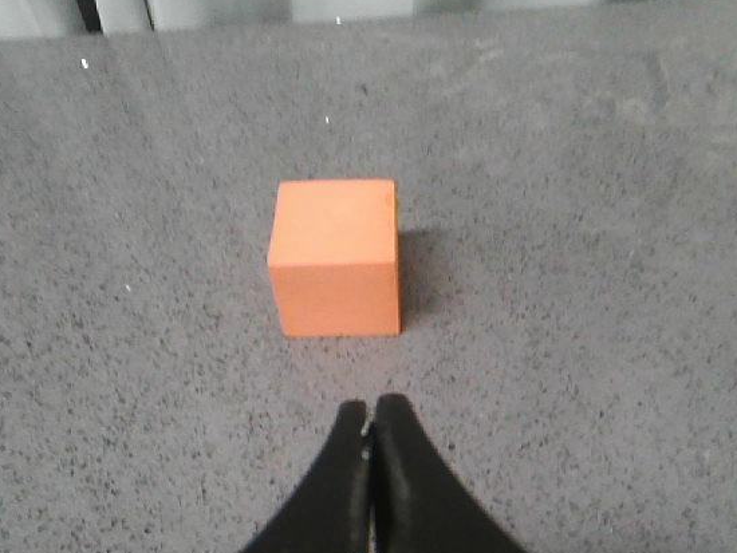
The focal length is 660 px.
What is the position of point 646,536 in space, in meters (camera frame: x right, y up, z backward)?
(0.115, -0.108, -0.277)

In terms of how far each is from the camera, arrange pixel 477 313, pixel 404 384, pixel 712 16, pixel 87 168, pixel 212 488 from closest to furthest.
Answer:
pixel 212 488 → pixel 404 384 → pixel 477 313 → pixel 87 168 → pixel 712 16

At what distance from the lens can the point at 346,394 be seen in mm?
327

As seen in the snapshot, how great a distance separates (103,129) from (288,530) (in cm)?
46.6

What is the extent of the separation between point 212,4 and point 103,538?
0.450 m

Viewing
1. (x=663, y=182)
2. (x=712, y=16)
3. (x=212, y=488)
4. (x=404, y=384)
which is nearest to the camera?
(x=212, y=488)

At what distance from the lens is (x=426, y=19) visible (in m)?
0.566

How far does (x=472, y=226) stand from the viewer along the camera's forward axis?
39.9 centimetres

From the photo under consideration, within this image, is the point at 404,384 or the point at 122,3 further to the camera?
the point at 122,3

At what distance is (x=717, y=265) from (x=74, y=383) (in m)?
0.350

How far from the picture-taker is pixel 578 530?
280 mm

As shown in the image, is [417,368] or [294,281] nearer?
[294,281]

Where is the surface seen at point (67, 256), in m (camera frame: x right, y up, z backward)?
(-0.180, 0.012, -0.398)

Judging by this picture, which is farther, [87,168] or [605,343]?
[87,168]

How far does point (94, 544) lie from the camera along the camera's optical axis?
0.286 metres

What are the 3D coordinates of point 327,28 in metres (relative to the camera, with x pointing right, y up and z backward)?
(-0.035, 0.212, -0.564)

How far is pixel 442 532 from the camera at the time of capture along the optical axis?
74 mm

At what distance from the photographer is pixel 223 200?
42.5 cm

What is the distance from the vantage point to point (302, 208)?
1.083ft

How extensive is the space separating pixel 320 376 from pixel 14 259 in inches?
8.19

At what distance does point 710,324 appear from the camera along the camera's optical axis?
1.129 feet

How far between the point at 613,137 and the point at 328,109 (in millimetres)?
201

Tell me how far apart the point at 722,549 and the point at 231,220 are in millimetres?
307
